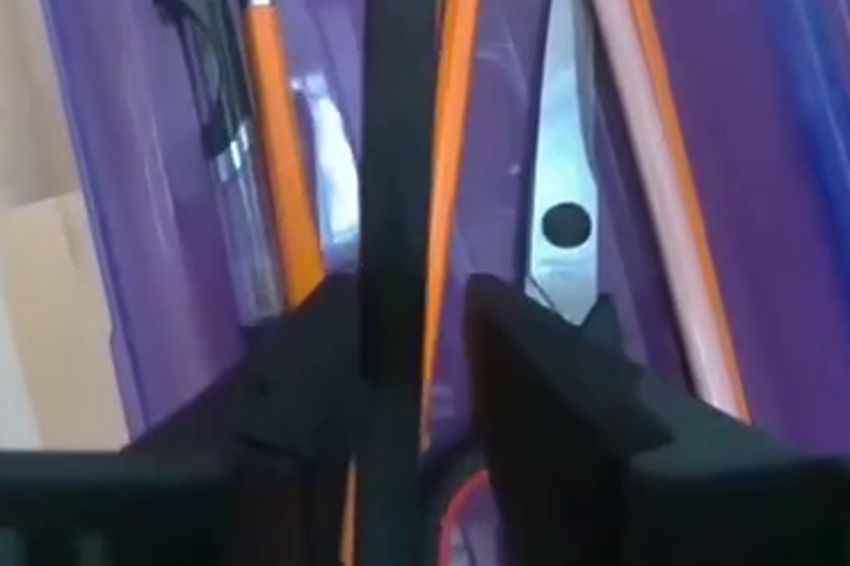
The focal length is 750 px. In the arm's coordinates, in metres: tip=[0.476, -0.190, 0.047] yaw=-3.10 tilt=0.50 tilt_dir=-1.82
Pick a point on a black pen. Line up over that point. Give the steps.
Black pen: at (398, 101)
Spot straight below the gripper: (414, 301)
Error right in the image ≈ -0.004 m
Error up in the image ≈ 0.029 m
Image right, in the arm's axes = (cos(yaw), sin(yaw)) = (cos(-3.10), sin(-3.10)) = (-0.999, -0.042)
Image up, in the arm's axes = (-sin(yaw), cos(yaw)) = (0.042, -0.999)
Move = error right × image right + error up × image up = -0.004 × (-0.999, -0.042) + 0.029 × (0.042, -0.999) = (0.005, -0.029) m
Goal = tip + move = (0.476, -0.190) + (0.005, -0.029) = (0.481, -0.219) m
Length of the move = √(0.005² + (-0.029)²) = 0.029 m
Lined up before the move (within 0.02 m)? 0.029 ≥ 0.02, so no
